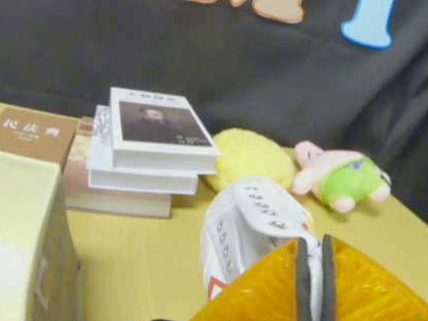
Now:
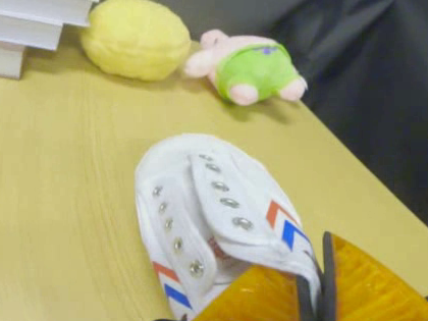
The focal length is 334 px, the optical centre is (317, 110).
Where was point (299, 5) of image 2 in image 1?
[371, 100]
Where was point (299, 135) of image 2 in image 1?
[388, 223]
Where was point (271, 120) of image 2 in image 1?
[365, 215]
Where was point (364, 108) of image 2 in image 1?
out of view
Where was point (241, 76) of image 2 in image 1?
[339, 191]
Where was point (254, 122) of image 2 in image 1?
[352, 221]
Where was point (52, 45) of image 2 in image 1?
[191, 191]
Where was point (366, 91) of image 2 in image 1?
out of view
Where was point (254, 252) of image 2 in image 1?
out of view
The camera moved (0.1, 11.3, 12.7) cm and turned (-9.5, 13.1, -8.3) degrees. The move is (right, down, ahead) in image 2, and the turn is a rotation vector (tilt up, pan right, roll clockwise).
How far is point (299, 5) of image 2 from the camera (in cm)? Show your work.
Match in image 1: (371, 100)
Lens distortion: too large to triangulate
Depth by eye: about 87.3 cm
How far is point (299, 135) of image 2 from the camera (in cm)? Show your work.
Match in image 1: (388, 223)
Lens distortion: too large to triangulate
Depth by eye: about 53.8 cm
